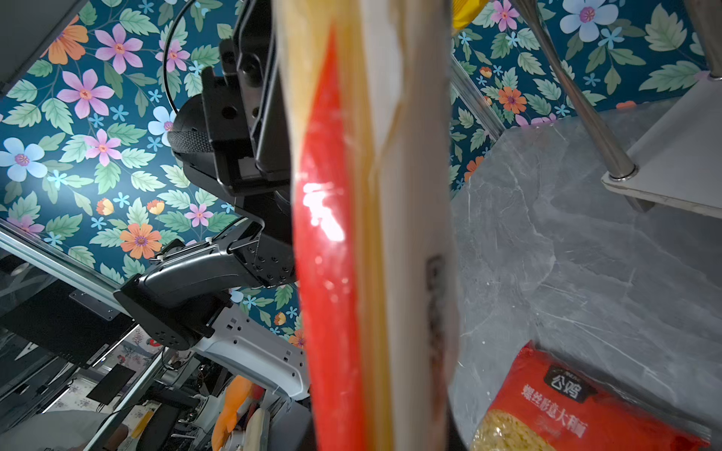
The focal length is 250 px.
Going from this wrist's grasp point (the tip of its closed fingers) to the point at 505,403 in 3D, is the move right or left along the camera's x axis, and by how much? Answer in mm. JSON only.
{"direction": "right", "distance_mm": 161}

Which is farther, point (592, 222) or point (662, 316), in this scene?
point (592, 222)

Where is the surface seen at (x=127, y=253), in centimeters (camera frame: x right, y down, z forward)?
(-61.5, 7.9, 63.3)

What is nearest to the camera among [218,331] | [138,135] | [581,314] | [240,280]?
[240,280]

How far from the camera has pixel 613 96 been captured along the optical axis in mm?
514

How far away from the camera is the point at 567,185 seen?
0.48 meters

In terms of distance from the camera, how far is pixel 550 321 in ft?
1.19

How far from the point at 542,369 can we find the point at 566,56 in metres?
0.57

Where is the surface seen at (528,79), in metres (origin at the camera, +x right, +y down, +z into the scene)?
(0.391, -0.327, 0.632)

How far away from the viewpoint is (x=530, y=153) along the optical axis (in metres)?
0.63

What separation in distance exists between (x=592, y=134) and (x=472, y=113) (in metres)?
0.56

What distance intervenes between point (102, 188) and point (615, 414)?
0.96 m

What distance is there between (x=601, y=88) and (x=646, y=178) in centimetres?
32.0

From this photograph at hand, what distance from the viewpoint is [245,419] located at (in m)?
0.81

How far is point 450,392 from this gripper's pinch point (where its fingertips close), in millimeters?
395

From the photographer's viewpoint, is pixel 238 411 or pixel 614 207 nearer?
pixel 614 207

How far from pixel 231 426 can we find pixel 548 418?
2.993ft

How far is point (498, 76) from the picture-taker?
0.69 meters

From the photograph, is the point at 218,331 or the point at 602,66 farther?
the point at 602,66

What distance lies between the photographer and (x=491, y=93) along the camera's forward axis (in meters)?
0.75

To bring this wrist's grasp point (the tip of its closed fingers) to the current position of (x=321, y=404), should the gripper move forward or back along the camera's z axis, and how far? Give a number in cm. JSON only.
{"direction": "back", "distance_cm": 3.6}

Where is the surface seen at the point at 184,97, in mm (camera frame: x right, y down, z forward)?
(-461, -279, 617)

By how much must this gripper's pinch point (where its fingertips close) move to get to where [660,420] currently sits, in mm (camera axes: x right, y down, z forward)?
(242, 109, 118)

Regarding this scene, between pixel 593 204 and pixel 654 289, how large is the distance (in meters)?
0.16

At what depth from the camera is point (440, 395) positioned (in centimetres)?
6.2

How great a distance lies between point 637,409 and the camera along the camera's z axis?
22.5 centimetres

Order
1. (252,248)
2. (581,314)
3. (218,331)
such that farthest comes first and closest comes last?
1. (218,331)
2. (581,314)
3. (252,248)
